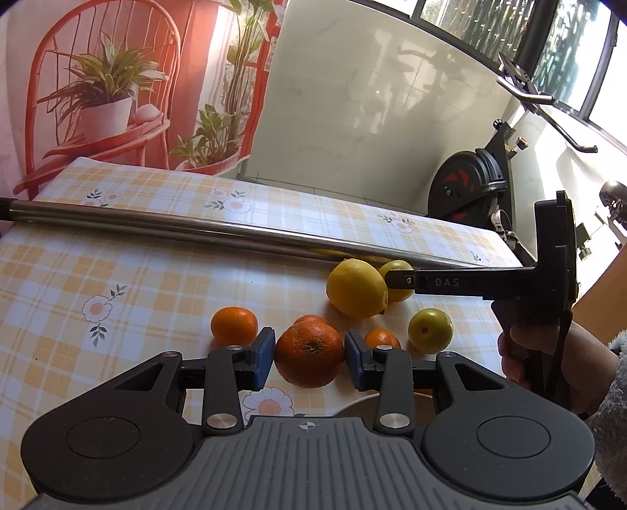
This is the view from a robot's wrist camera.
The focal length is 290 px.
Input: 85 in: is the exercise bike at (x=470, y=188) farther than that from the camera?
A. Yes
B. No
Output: B
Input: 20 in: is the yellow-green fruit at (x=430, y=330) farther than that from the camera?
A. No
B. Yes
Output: A
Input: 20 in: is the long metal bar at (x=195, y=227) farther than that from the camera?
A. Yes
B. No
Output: B
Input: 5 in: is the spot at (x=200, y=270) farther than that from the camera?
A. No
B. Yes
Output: B
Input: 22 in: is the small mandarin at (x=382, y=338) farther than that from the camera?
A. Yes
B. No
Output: B
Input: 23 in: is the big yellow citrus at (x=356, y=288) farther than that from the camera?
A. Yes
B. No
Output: B
